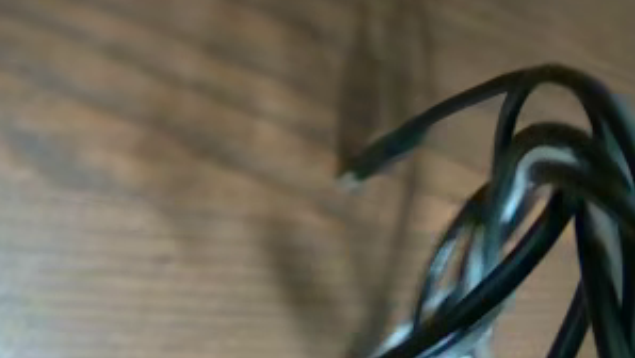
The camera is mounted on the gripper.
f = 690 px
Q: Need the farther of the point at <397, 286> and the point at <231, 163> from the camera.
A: the point at <397, 286>
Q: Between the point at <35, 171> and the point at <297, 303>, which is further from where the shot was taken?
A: the point at <297, 303>
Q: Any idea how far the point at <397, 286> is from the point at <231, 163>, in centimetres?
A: around 8.4 centimeters
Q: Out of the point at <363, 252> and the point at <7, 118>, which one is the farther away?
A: the point at <363, 252>
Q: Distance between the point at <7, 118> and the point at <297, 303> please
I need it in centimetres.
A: around 10.8 centimeters
